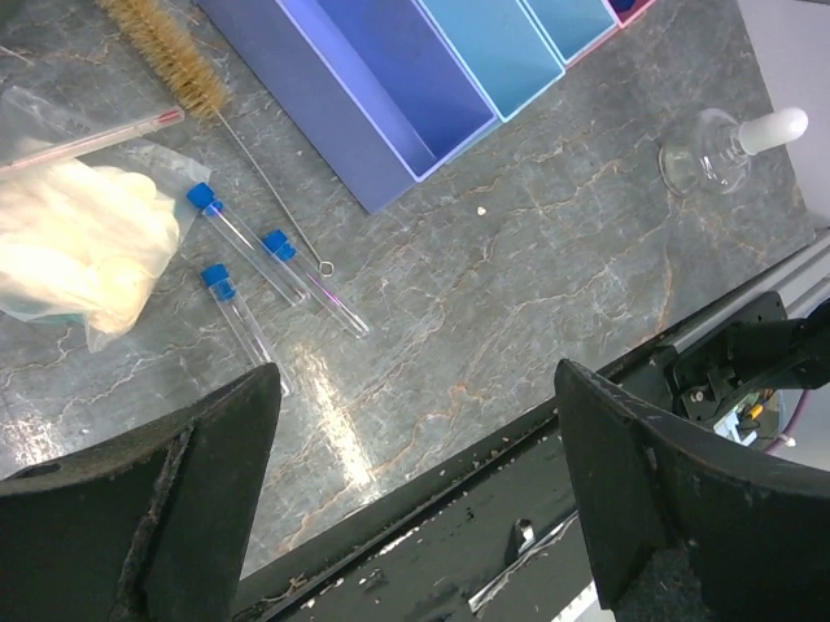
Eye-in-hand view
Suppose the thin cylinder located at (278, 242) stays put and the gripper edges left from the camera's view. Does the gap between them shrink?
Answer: yes
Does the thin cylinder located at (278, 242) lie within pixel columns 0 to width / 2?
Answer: yes
